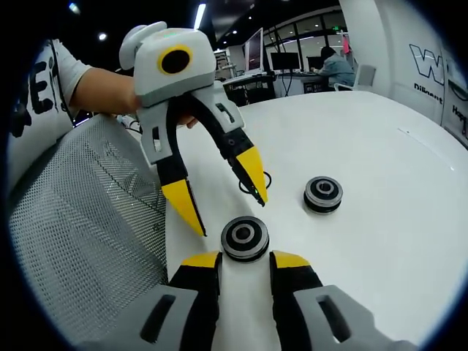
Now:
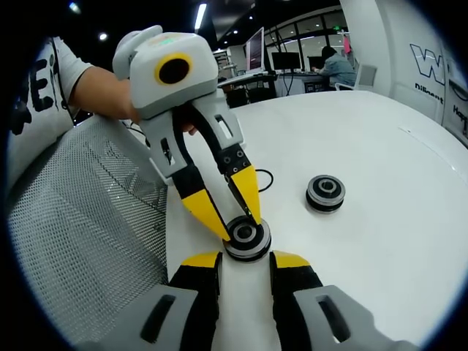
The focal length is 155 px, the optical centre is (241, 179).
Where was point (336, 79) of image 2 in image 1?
[334, 79]
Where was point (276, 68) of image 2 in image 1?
[274, 68]
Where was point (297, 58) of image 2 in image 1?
[297, 59]
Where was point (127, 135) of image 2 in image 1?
[126, 136]
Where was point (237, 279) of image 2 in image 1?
[236, 279]
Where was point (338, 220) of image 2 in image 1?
[336, 221]
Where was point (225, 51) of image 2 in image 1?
[224, 51]
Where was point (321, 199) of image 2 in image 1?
[319, 201]
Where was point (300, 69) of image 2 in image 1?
[299, 69]
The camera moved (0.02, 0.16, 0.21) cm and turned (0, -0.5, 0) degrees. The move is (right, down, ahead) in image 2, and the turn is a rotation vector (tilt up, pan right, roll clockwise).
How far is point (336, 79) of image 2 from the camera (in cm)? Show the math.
Match in image 1: (334, 79)
Lens distortion: too large to triangulate
Estimated depth ≈ 131.4 cm
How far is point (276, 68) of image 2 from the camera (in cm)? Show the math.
Match in image 1: (274, 68)
Lens distortion: too large to triangulate
Estimated depth ≈ 199.5 cm
